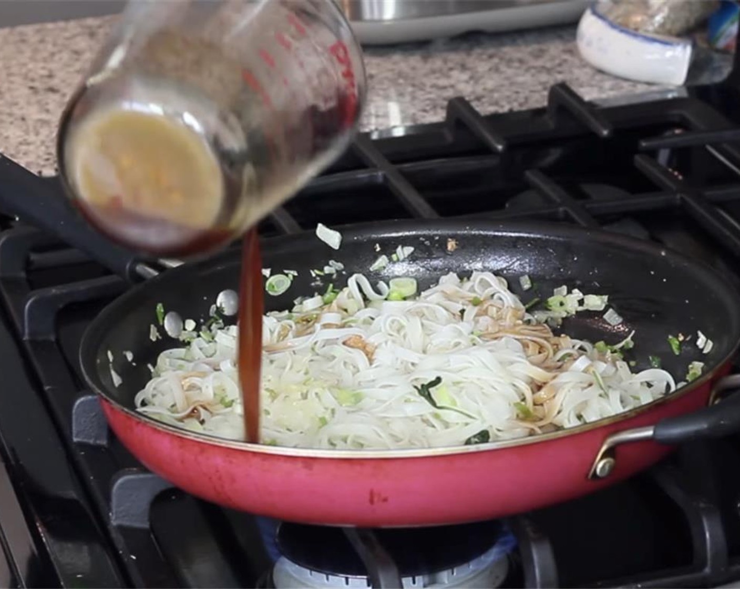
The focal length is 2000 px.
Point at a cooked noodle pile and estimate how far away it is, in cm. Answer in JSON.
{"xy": [402, 372], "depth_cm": 94.8}
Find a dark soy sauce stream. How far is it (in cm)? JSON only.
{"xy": [251, 333], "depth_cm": 85.1}
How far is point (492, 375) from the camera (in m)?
0.921
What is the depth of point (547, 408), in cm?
91.5
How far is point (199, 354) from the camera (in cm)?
97.9
